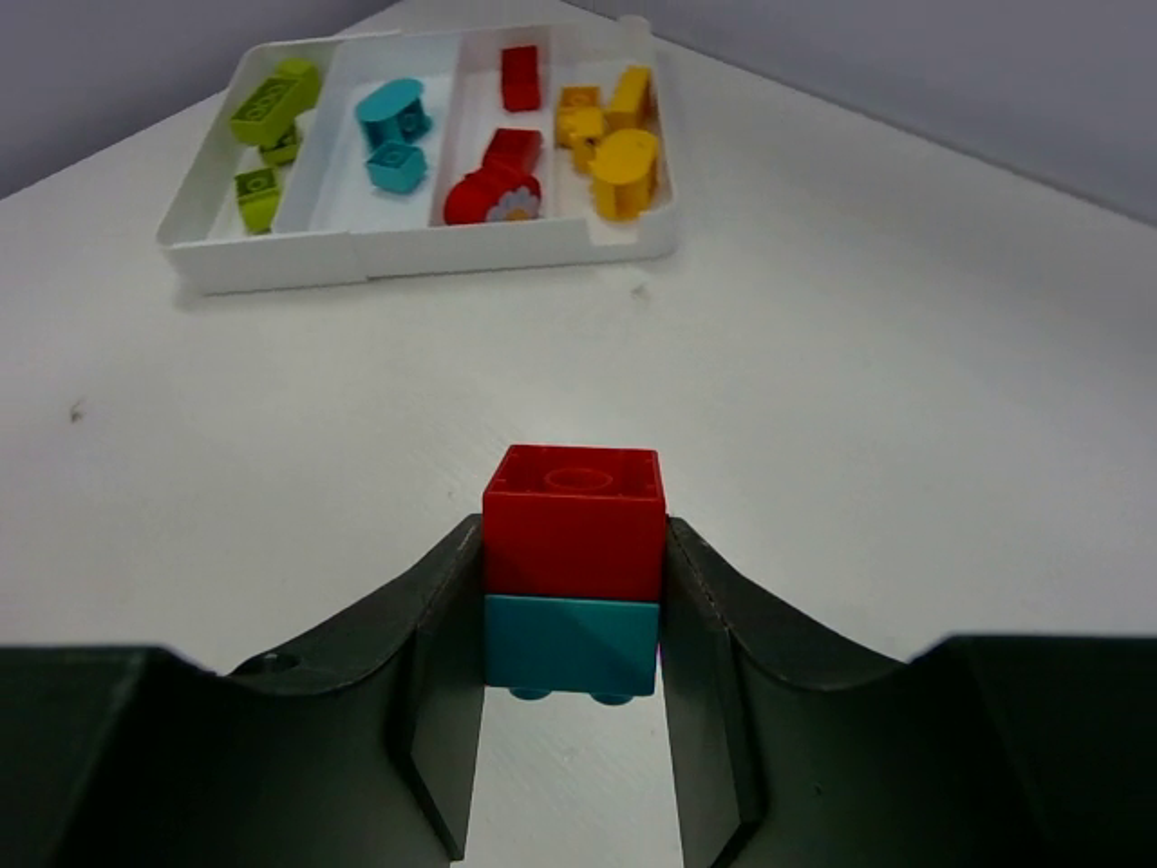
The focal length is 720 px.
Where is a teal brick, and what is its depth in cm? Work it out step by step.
Location: (570, 641)
Edges: (486, 644), (655, 654)
Apparent span = sqrt((655 - 486)^2 + (654 - 644)^2) = 169 px
True span: about 3.1 cm
Distance from the camera = focal length * true span / apparent span = 720 * 3.1 / 169 = 13.2 cm
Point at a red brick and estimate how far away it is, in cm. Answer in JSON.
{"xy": [575, 516], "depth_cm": 12.4}
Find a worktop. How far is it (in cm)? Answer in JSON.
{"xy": [940, 416], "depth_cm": 37.7}
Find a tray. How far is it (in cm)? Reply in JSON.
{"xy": [418, 259], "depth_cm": 46.4}
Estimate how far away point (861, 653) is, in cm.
7.6
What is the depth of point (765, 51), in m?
0.602
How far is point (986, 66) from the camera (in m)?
0.488
